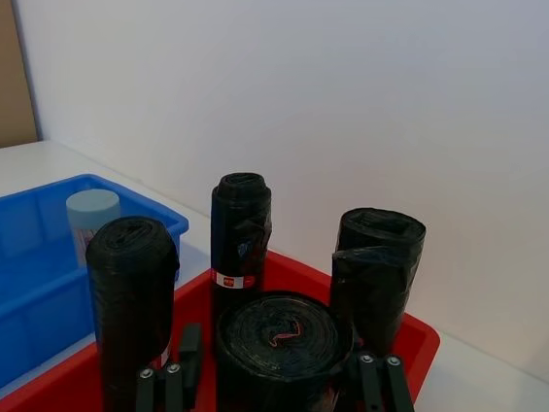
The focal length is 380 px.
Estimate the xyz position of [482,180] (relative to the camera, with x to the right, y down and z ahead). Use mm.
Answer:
(169, -21, 317)

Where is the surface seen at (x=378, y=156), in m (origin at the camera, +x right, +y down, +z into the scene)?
(0.097, -0.046, 0.363)

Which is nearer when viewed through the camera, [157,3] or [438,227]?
[438,227]

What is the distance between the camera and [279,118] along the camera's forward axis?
413mm

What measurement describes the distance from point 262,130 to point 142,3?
234 millimetres

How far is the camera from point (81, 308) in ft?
1.010

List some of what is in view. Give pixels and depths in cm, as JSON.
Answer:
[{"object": "tub", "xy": [91, 214], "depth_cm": 35.5}]

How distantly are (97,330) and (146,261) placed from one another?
5.5 cm

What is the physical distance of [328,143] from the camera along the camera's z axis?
1.273 ft

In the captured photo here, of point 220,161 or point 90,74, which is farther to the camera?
point 90,74

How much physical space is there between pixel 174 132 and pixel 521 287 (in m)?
0.429

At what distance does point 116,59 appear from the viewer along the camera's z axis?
21.39 inches

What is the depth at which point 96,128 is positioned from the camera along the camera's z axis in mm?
633

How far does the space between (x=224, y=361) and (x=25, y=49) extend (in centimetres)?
77.2

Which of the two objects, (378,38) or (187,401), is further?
(378,38)

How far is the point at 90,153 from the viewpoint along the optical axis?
0.665 m

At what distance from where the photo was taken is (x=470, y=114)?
0.307 metres

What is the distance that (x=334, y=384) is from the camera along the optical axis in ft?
0.443
